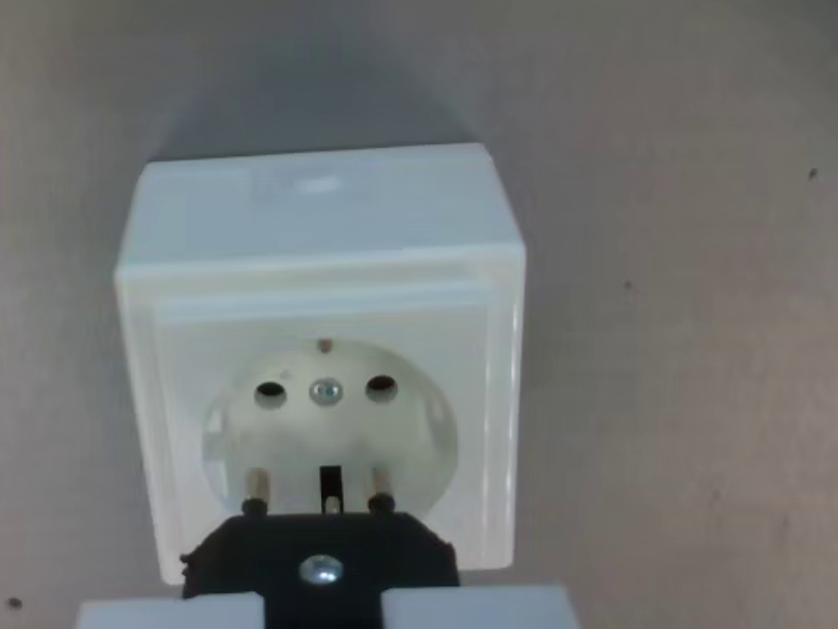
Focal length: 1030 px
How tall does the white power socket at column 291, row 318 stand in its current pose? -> 2.0 inches.
